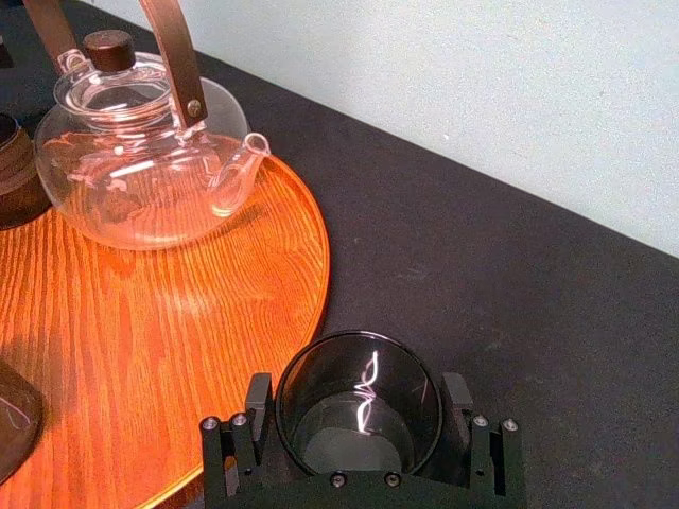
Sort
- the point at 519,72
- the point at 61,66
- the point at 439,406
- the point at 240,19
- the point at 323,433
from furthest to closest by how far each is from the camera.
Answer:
the point at 240,19, the point at 519,72, the point at 61,66, the point at 323,433, the point at 439,406

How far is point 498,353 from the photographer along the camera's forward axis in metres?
0.245

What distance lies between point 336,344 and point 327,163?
0.738ft

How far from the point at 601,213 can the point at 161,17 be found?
1.077 ft

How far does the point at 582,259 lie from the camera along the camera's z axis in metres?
0.297

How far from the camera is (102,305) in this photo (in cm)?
26.2

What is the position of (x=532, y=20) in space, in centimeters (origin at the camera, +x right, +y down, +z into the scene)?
(12.9, -16.3, 28.0)

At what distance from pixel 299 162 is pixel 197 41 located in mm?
290

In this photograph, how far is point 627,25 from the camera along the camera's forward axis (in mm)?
250

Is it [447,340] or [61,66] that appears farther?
[61,66]

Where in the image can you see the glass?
(360, 403)

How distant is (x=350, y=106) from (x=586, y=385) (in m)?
0.324

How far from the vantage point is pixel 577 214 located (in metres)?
0.330

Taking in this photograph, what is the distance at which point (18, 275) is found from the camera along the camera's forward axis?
0.279 metres

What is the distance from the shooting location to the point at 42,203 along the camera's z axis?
317mm

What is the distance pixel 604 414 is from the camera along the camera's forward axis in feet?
0.724

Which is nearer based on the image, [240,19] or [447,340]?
[447,340]

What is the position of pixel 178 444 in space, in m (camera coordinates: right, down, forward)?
(-0.081, 0.091, 0.205)
